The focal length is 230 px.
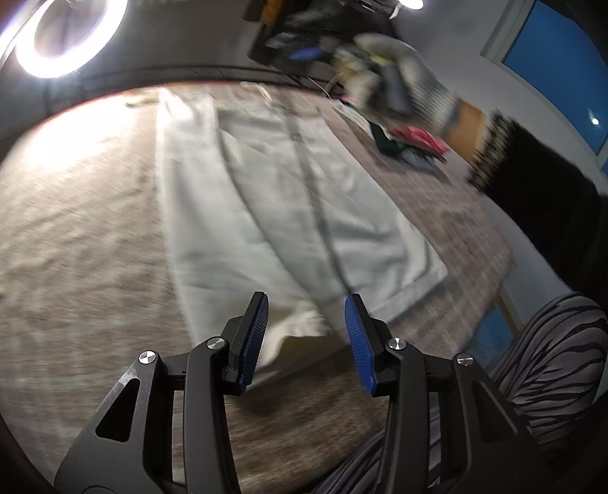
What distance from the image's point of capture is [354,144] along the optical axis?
411mm

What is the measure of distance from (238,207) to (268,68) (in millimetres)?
1072

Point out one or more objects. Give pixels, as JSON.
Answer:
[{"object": "table", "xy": [76, 227]}]

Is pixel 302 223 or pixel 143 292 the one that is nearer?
pixel 143 292

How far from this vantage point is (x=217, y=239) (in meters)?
0.188

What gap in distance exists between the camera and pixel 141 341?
0.123m

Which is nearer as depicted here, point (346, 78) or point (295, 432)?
point (295, 432)

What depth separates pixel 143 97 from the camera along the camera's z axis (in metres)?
0.309

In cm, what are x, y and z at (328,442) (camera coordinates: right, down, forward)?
(1.8, 14.9, 12.5)

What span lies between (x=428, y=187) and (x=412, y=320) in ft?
1.056

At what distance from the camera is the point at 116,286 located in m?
0.136

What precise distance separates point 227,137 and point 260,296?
25.2 cm

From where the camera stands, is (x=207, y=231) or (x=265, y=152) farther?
(x=265, y=152)

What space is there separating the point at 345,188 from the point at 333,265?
0.391 feet

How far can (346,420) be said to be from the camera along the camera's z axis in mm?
139

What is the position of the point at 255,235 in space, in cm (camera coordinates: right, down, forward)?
(-4.2, -0.5, 20.1)

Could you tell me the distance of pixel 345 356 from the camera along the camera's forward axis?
0.548 ft

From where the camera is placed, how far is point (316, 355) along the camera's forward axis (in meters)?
0.159
